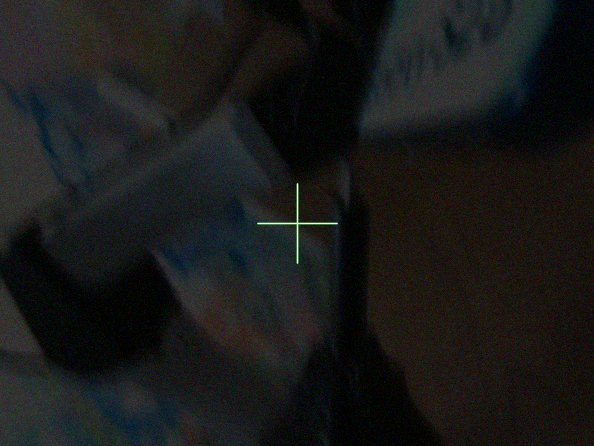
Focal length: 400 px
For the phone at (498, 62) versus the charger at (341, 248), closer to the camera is the phone.
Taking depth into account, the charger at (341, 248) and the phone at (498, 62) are 6 cm apart.
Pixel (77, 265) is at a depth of 29 cm.
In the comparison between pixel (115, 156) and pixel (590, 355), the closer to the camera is pixel (590, 355).
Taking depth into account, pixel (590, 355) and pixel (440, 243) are 36 cm apart.
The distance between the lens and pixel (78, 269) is 29 cm.
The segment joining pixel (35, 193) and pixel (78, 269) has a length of 81 cm.
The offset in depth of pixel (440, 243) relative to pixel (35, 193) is -26 cm.
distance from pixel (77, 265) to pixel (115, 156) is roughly 69 cm
